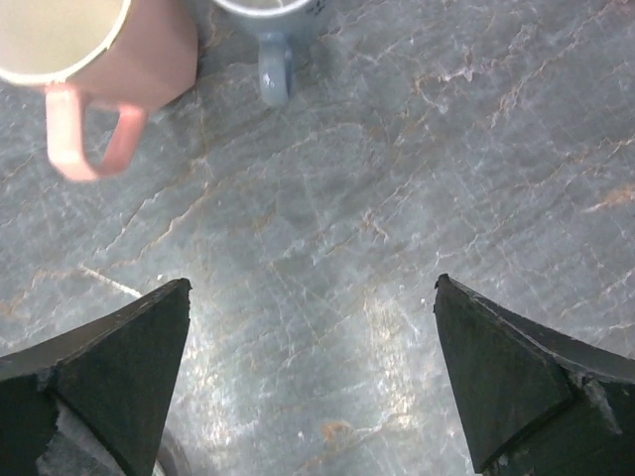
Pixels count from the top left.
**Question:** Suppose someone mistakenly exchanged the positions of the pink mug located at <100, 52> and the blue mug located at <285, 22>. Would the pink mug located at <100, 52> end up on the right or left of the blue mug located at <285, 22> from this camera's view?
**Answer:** Right.

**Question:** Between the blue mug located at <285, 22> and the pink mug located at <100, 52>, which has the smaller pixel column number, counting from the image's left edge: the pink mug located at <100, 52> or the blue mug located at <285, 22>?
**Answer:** The pink mug.

